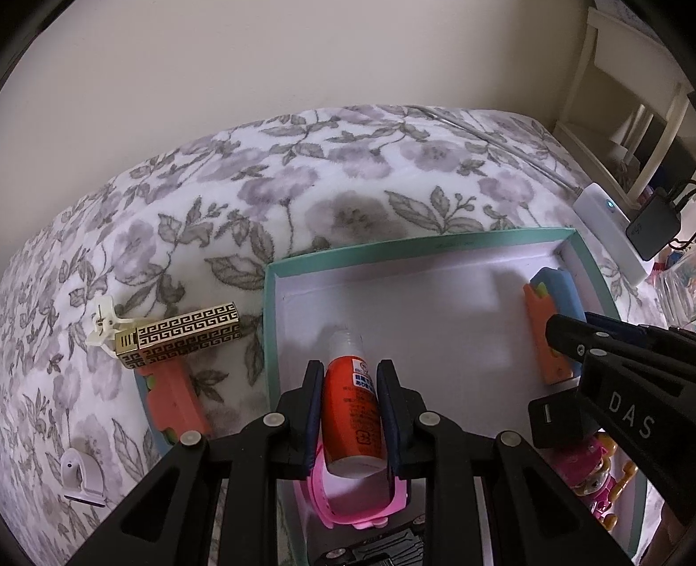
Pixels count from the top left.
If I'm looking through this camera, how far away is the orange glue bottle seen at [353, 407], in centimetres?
approximately 9.6 centimetres

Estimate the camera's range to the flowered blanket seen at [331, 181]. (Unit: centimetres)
approximately 22.5 centimetres

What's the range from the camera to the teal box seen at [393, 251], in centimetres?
approximately 15.8 centimetres

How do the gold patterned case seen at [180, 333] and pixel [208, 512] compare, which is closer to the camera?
pixel [208, 512]

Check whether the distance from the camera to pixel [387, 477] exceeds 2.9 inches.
yes

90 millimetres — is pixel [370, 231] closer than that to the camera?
no

